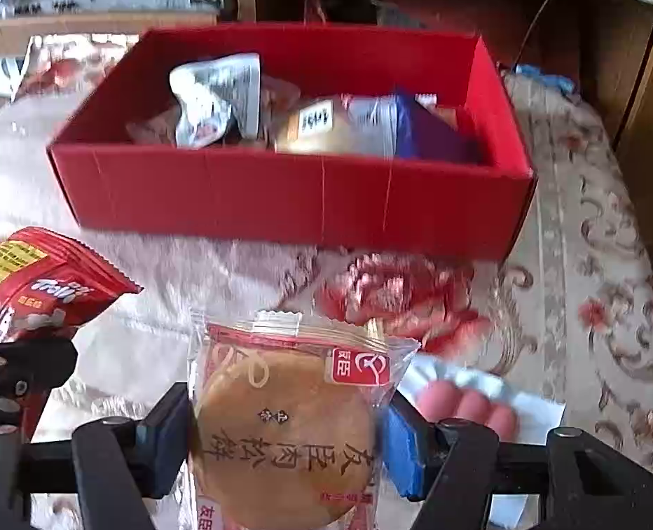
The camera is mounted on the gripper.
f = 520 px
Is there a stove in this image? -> No
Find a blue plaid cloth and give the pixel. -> I can't see the blue plaid cloth here.
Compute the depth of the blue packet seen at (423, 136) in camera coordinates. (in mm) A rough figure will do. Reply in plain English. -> The blue packet seen at (423, 136) sits about 319 millimetres away.
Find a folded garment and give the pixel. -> This image doesn't seem to have a folded garment in it.
